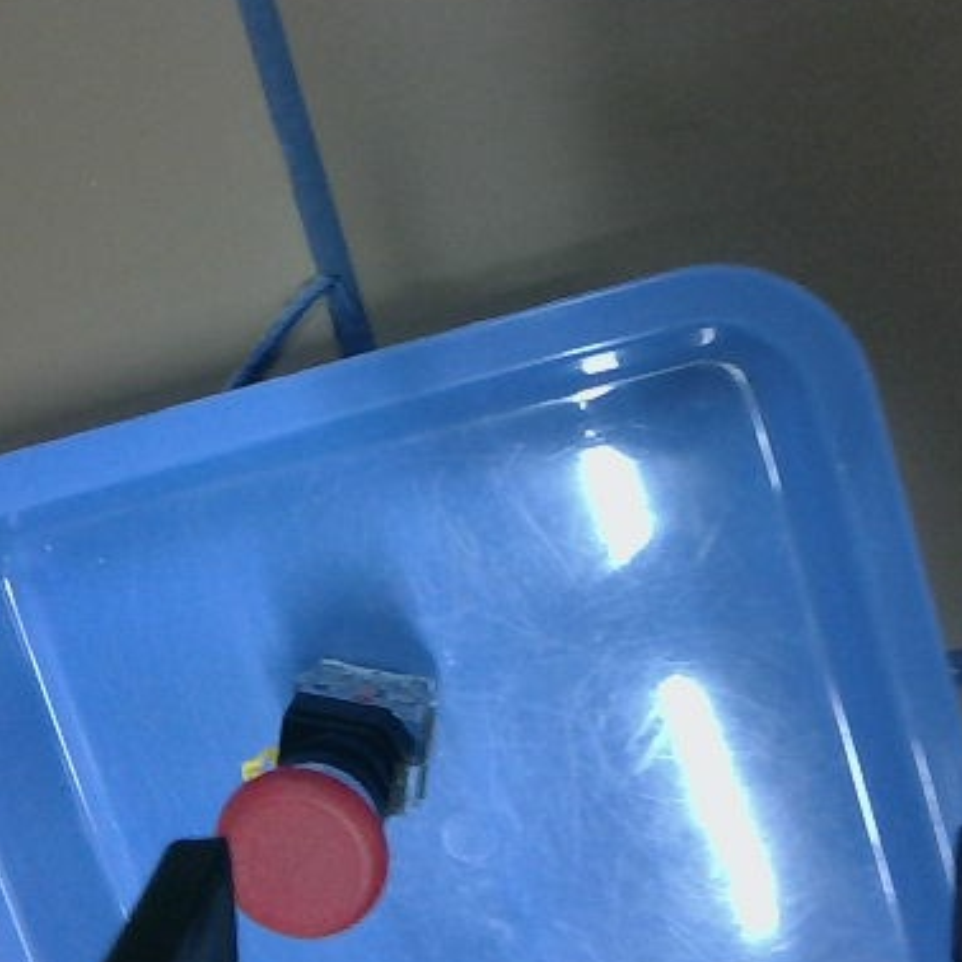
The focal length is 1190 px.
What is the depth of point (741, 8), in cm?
30.8
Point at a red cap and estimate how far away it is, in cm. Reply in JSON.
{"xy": [309, 838], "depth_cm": 26.4}
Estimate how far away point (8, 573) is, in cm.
35.5
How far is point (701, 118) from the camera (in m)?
0.315
